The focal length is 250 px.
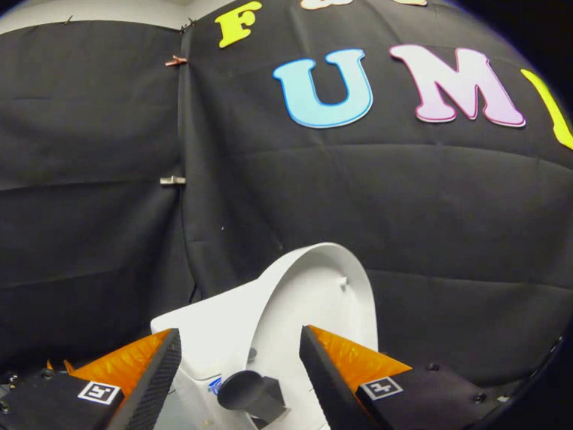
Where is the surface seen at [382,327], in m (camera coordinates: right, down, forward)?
(0.284, 0.345, 0.590)

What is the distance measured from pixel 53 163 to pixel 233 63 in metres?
0.73

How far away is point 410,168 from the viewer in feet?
1.72

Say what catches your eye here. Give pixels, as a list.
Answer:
- dark cylindrical knob [249, 393]

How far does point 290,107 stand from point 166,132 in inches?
17.42

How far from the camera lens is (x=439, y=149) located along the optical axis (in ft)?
1.56

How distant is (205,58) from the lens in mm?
810

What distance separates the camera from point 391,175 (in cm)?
55.2

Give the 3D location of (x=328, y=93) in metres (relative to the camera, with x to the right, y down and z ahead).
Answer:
(0.132, -0.384, 0.605)

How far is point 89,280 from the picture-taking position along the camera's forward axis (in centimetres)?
54.0

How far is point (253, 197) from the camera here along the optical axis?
78.1 centimetres

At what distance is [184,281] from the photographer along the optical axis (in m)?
0.83

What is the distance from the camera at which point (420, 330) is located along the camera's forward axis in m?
0.53

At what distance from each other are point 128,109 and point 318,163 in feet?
2.12

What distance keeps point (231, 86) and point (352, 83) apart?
17.22 inches

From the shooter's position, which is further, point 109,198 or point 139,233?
point 139,233

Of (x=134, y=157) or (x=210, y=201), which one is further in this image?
(x=210, y=201)

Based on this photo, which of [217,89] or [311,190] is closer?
[311,190]
